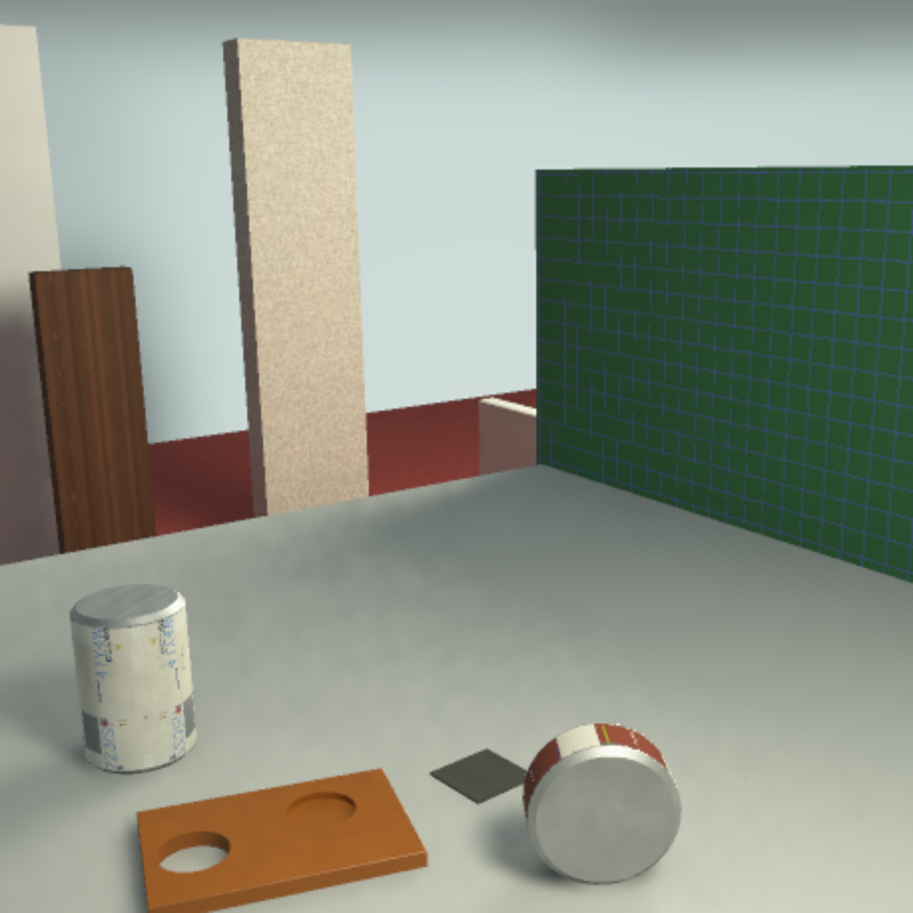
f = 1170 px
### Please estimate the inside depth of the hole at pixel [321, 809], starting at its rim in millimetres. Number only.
4

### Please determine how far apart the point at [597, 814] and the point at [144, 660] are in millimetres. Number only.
313

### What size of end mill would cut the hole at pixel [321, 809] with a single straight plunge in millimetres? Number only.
42

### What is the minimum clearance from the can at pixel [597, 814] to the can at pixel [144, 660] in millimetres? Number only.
257

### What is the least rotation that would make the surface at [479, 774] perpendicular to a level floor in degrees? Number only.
90

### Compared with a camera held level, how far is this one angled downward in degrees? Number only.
14

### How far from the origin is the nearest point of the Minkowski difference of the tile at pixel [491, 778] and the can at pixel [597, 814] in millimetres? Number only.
71

